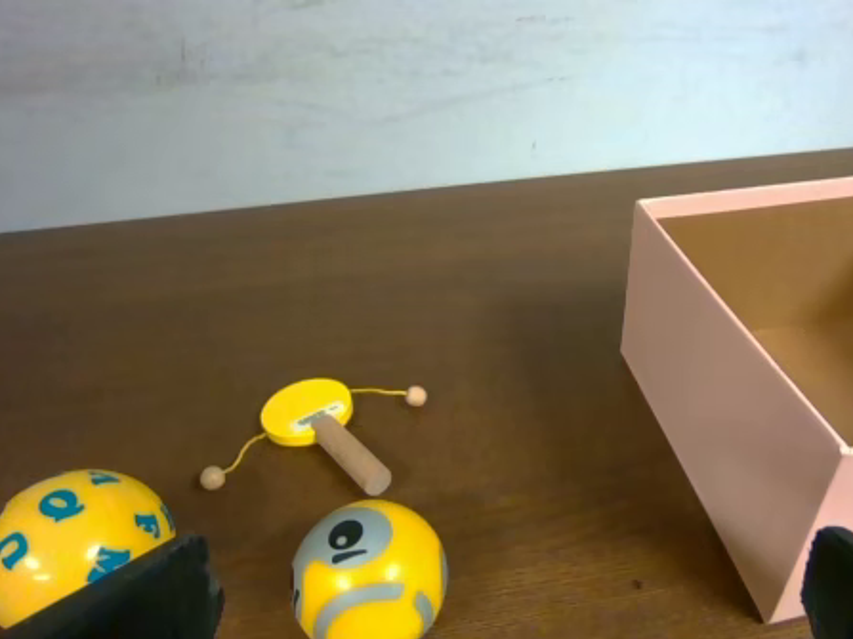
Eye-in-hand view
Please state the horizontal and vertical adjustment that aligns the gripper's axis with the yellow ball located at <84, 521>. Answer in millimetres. The gripper should go 157 millimetres left and 84 millimetres down.
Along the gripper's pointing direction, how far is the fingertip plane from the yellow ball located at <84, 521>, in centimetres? About 10.1 centimetres.
